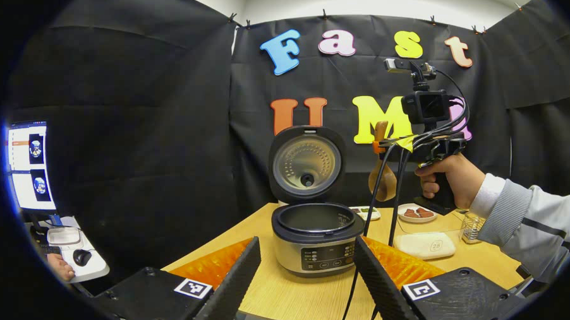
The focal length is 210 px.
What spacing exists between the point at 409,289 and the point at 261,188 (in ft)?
3.557

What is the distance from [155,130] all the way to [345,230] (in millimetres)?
870

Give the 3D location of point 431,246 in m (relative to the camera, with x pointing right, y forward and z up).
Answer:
(0.380, 0.389, -0.275)

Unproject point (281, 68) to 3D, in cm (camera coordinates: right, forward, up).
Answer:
(-3.7, 105.8, 59.8)

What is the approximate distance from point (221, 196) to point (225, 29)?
46.43 inches

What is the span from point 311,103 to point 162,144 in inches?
30.77

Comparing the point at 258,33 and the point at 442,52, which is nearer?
the point at 442,52

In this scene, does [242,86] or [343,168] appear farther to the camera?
[242,86]

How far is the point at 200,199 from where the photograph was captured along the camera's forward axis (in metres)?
0.957

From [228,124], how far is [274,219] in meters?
0.809

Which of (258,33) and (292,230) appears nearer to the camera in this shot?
(292,230)

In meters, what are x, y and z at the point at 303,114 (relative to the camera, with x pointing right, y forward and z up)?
(0.091, 1.038, 0.273)

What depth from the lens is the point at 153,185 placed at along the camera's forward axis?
0.764 metres

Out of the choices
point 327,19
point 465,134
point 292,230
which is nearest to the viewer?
point 292,230

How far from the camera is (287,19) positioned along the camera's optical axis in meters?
1.030

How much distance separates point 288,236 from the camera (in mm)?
401

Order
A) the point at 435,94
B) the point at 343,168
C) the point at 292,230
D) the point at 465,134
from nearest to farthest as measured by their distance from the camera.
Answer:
1. the point at 435,94
2. the point at 292,230
3. the point at 343,168
4. the point at 465,134

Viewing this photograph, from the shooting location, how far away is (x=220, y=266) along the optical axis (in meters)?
0.103

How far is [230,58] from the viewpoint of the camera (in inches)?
42.83

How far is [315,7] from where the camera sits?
3.337ft

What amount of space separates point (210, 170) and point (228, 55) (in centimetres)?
79.5

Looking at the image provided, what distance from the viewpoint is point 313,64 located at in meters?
1.011

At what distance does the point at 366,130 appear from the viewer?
956 millimetres
